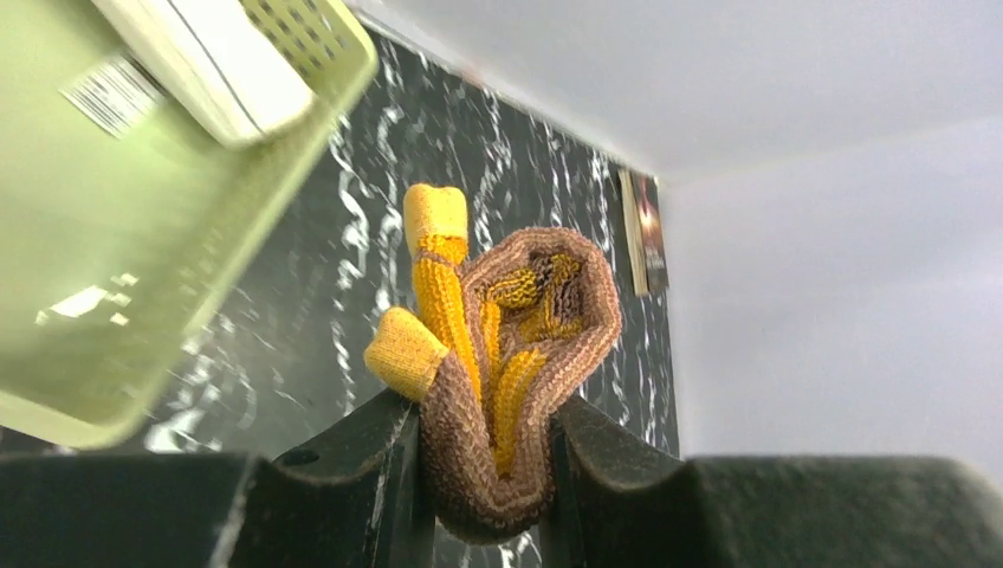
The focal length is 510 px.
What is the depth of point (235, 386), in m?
0.338
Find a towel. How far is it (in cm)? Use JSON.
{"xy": [196, 42], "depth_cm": 28.6}
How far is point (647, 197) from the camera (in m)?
0.922
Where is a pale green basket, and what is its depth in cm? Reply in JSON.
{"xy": [141, 213], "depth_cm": 30.2}
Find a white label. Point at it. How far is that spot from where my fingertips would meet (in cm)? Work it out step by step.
Where the fingertips would meet: at (485, 353), depth ≈ 14.9 cm
White label: at (116, 95), depth ≈ 29.5 cm
Ahead = object depth − fingertip depth = 29.5 − 14.9 = 14.6 cm
Right of the fingertips ≈ -21.8 cm
Down from the fingertips ≈ -13.2 cm
Total distance = √(ahead² + right² + down²) = √(14.6² + (-21.8)² + (-13.2)²) = 29.4 cm
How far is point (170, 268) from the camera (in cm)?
30.8
